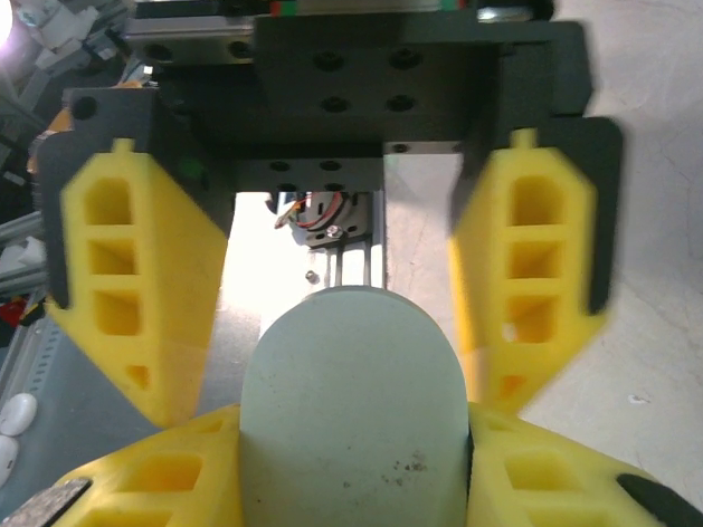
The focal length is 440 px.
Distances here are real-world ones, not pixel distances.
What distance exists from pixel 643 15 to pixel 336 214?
332 mm

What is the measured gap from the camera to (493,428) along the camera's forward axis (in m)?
0.08

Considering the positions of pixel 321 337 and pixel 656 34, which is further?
pixel 656 34

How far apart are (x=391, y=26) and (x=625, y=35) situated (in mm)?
422

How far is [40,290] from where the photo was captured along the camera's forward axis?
666 mm

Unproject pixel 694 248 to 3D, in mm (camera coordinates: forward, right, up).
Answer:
(296, 230, 10)

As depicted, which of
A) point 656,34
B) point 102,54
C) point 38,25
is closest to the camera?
point 656,34

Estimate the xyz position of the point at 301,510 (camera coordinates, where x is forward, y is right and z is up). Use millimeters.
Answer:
(72, -8, -41)

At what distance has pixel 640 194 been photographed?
32.8 cm

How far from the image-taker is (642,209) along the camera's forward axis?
0.32 meters

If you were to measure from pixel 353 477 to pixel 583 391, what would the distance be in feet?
0.88

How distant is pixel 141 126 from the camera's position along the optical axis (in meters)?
0.09

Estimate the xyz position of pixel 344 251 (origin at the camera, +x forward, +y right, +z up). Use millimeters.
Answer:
(429, -7, 11)

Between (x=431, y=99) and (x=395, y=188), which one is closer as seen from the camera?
(x=431, y=99)

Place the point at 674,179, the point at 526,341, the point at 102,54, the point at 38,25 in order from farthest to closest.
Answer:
1. the point at 102,54
2. the point at 38,25
3. the point at 674,179
4. the point at 526,341

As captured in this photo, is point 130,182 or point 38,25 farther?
point 38,25

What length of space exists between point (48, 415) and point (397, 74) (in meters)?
0.60

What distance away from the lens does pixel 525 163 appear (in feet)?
0.29

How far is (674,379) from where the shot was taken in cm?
26.8

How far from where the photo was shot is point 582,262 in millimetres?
86

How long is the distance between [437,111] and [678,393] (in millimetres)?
260

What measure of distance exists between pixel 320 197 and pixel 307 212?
21 millimetres

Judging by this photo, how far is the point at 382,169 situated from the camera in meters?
0.13
